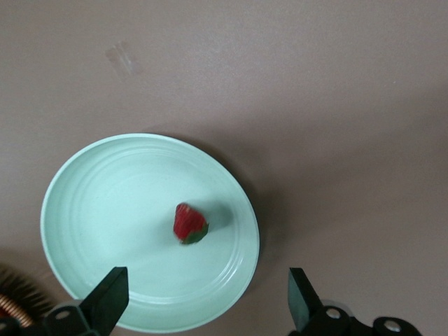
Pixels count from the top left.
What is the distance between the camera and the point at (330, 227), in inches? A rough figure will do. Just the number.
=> 10
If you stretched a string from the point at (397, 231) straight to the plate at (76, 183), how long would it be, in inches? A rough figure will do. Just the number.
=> 12
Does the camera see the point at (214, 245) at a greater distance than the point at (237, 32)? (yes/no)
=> yes
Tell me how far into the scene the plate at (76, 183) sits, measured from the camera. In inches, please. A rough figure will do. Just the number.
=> 10
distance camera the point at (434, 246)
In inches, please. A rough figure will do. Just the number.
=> 10
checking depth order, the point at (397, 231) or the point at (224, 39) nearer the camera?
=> point at (224, 39)
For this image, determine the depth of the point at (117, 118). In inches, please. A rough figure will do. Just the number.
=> 10
